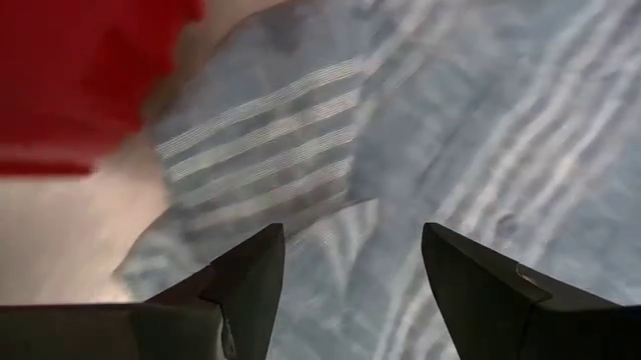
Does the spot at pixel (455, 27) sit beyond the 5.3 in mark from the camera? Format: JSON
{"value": true}
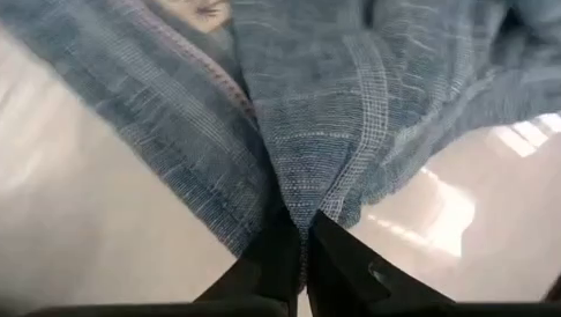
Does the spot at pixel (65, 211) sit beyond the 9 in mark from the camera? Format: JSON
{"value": false}
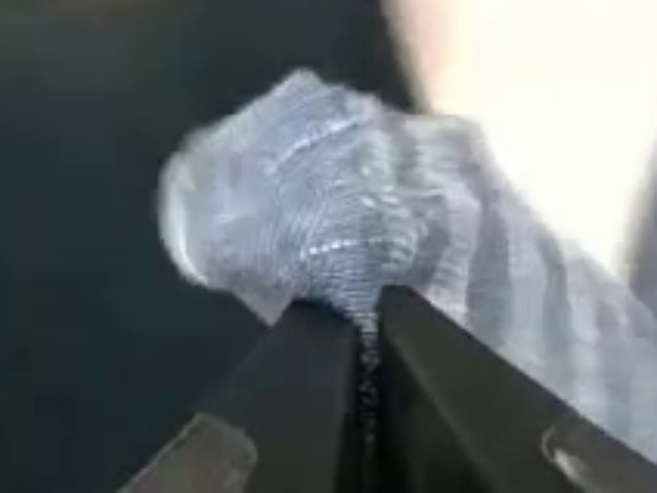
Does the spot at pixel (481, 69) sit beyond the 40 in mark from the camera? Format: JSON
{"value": false}
